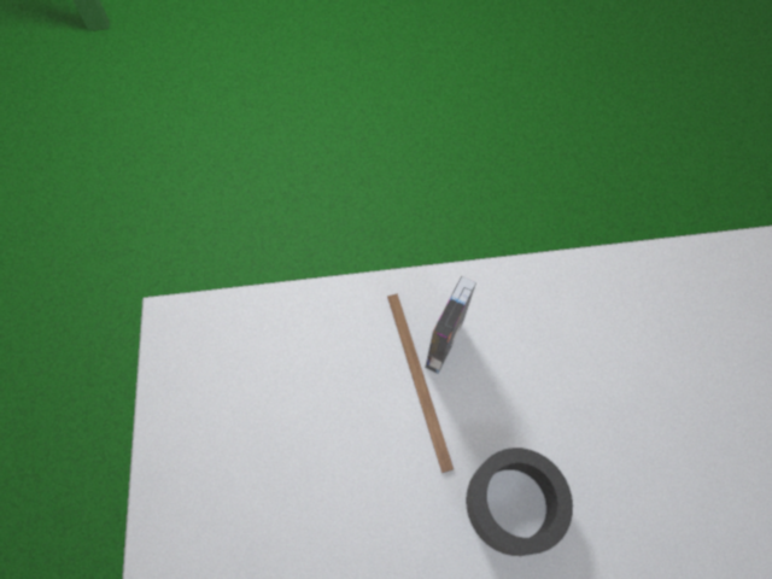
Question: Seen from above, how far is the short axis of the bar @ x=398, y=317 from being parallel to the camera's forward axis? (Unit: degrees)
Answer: Roughly 75 deg

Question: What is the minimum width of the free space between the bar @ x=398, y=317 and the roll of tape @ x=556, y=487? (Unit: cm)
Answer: Roughly 2.2 centimeters

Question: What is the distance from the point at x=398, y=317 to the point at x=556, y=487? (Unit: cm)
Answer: Roughly 28.3 centimeters

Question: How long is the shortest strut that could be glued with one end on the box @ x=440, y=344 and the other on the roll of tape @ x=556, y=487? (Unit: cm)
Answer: Roughly 12.1 centimeters

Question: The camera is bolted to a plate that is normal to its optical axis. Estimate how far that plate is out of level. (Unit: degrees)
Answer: Roughly 28 deg

